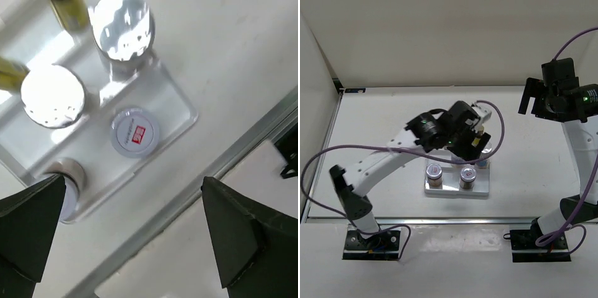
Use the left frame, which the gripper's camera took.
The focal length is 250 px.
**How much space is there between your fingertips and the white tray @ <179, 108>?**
~267 millimeters.

